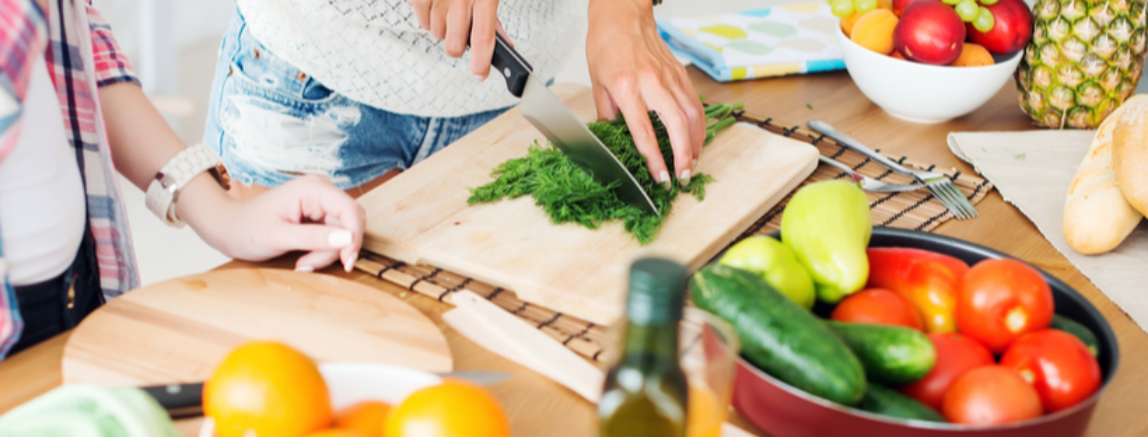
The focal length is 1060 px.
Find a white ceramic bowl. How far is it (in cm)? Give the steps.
Pixel: (923, 83)
Edge pixels: (849, 74), (998, 90)
Size in pixels = sqrt((998 - 849)^2 + (90 - 74)^2) = 150 px
True size: about 17.5 cm
Depth = focal length * true size / size in pixels = 1060 * 17.5 / 150 = 123.7 cm
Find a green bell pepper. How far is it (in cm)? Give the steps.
Pixel: (830, 236)
Edge pixels: (819, 182), (842, 297)
Size in pixels = sqrt((842 - 819)^2 + (297 - 182)^2) = 117 px
True size: about 9.0 cm
Depth = focal length * true size / size in pixels = 1060 * 9.0 / 117 = 81.5 cm
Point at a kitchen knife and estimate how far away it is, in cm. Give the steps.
Pixel: (193, 392)
Edge pixels: (143, 390), (507, 373)
Size in pixels = sqrt((507 - 143)^2 + (390 - 373)^2) = 364 px
True size: about 25.1 cm
Depth = focal length * true size / size in pixels = 1060 * 25.1 / 364 = 73.1 cm
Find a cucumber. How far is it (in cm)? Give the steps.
Pixel: (780, 334)
Edge pixels: (697, 272), (863, 395)
Size in pixels = sqrt((863 - 697)^2 + (395 - 272)^2) = 207 px
True size: about 13.7 cm
Depth = focal length * true size / size in pixels = 1060 * 13.7 / 207 = 70.2 cm
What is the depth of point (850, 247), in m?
0.80
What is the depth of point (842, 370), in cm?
68.1
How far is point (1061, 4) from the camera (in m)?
1.18
